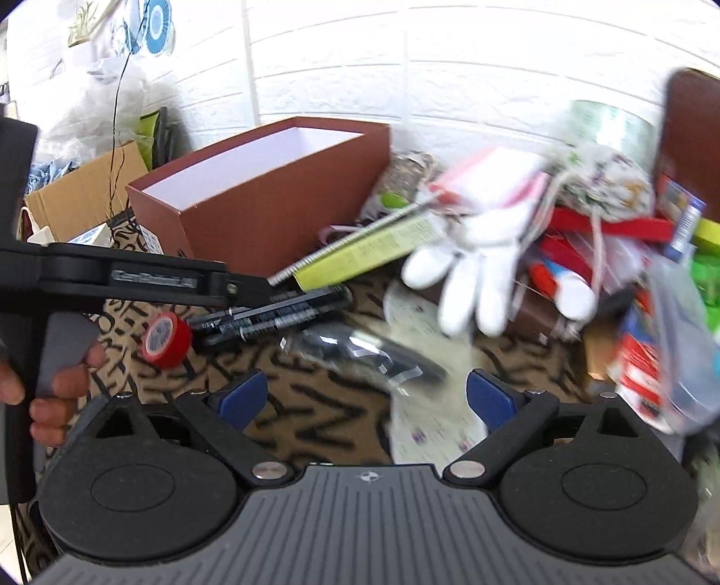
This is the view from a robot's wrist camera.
Let me check the distance from the point at 343,412 to the point at 486,309. I need it in inches.
Answer: It's about 4.8 inches.
Let me check the distance from the point at 217,67 to the point at 317,172. I need it in inches.
Answer: It's about 20.4 inches.
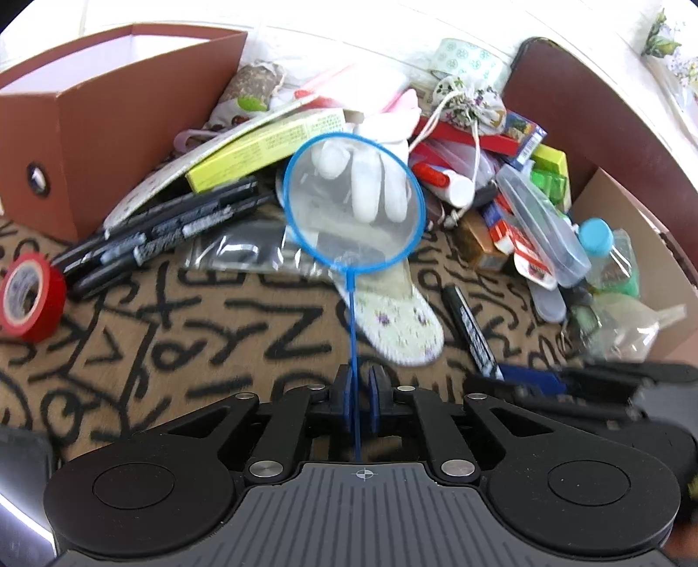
Let me check the distance from the point at 183,55 to the point at 134,382. I need it in inches.
Answer: It's about 9.4 inches.
Let me check the distance from the point at 609,253 to the point at 338,418. I need it in inches.
Answer: It's about 11.7 inches.
